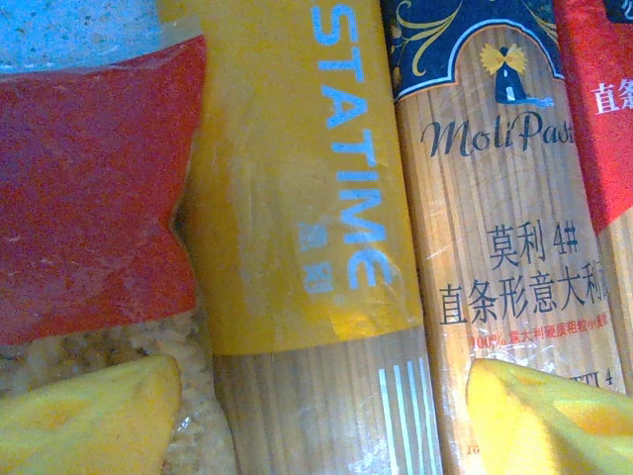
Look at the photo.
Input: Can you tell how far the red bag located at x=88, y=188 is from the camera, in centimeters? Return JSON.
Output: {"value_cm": 9.7}
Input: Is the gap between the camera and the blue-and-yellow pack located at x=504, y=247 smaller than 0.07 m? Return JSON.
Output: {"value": false}
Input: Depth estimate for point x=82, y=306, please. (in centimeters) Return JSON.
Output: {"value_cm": 8.8}
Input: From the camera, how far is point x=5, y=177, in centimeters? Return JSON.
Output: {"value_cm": 9.1}
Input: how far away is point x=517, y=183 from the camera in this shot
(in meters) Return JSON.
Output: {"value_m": 0.134}
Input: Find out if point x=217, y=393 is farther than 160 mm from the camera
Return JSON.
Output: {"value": false}
